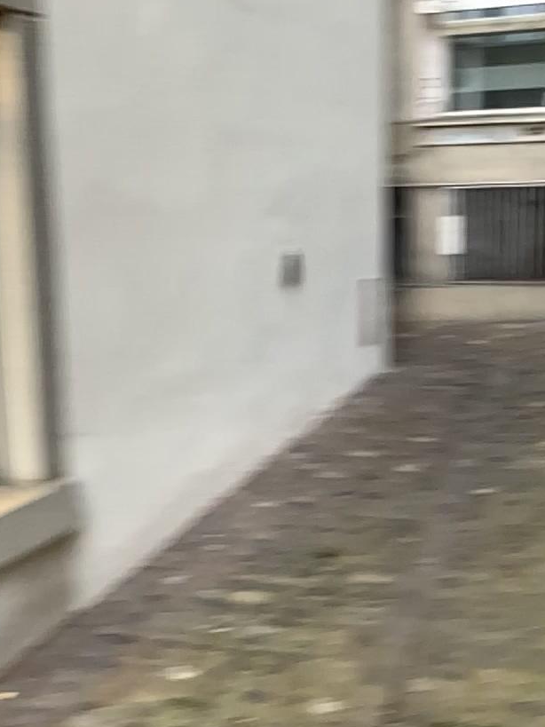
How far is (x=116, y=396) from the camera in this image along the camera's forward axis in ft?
13.9

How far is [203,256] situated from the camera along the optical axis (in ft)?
16.0

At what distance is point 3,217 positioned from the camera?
12.0 ft

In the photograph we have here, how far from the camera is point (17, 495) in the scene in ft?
11.9

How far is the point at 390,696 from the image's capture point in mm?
3270

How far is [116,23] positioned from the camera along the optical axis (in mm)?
4200

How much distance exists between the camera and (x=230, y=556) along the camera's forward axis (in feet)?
13.8

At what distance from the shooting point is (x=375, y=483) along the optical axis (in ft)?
16.1

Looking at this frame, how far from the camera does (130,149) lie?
4322 millimetres
